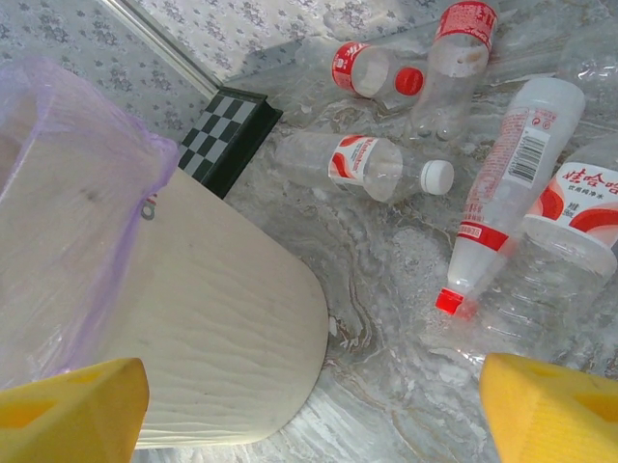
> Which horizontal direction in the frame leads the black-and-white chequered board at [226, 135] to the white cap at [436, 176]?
right
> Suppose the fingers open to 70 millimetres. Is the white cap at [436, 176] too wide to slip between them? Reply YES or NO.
NO
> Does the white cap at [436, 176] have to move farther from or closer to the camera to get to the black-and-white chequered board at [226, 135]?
farther
